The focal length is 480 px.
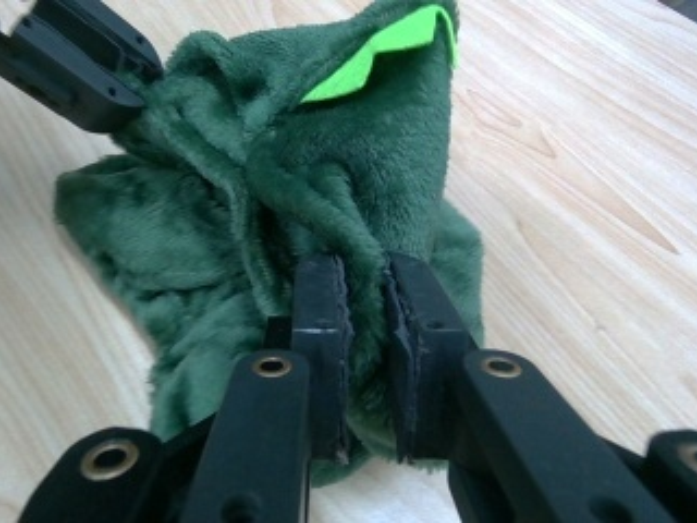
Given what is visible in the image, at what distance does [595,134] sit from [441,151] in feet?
0.611

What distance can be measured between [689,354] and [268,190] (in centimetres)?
19.3

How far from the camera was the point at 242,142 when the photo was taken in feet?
0.420

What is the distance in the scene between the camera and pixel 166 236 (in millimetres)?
165

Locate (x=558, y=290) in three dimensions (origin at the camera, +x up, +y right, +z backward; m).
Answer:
(-0.013, 0.091, -0.211)

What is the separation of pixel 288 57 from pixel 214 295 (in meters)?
0.086

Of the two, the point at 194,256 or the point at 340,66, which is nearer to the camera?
the point at 340,66

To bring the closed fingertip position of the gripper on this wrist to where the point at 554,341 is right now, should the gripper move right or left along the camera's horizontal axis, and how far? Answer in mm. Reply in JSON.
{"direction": "right", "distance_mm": 82}

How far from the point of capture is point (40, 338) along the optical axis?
0.170m

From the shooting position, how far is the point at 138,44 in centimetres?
15.3

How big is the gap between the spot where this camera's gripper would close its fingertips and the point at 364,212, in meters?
0.018

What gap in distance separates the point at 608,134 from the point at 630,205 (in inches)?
1.95

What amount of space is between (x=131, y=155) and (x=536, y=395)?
0.160 meters

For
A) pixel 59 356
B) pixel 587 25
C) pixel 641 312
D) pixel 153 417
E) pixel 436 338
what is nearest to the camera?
pixel 436 338

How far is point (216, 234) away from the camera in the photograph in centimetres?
17.1

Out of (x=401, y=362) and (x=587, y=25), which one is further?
(x=587, y=25)

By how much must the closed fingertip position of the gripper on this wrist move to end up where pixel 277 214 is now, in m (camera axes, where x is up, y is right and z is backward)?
(0.018, -0.019, -0.001)

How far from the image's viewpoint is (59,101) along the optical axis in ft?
0.465

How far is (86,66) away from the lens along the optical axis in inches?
5.38

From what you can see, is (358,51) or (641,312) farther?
(641,312)

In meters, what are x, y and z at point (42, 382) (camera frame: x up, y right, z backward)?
(-0.043, -0.110, -0.162)

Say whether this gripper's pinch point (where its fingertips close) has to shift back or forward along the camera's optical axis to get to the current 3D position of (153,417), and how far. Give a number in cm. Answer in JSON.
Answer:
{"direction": "forward", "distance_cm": 3.4}

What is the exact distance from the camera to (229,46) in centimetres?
12.9

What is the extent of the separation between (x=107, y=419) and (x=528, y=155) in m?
0.227

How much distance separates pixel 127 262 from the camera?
168mm

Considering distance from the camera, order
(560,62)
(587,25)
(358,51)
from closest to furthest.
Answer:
(358,51), (560,62), (587,25)

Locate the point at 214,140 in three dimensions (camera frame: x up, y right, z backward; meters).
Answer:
(0.035, -0.038, -0.133)
